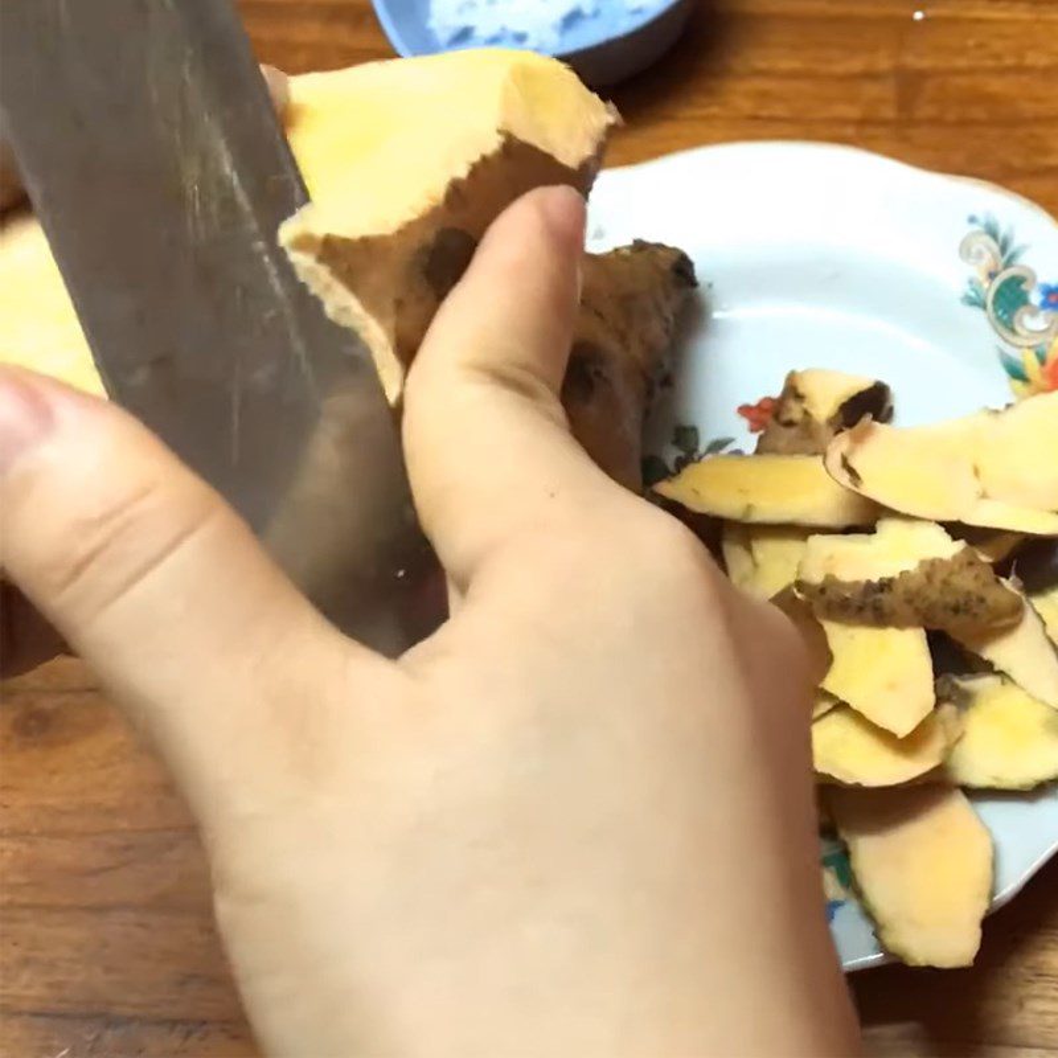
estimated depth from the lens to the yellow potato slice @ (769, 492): 42 cm
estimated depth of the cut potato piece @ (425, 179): 35 cm
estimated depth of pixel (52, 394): 30 cm
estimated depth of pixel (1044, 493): 40 cm
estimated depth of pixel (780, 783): 31 cm
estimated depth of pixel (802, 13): 51 cm
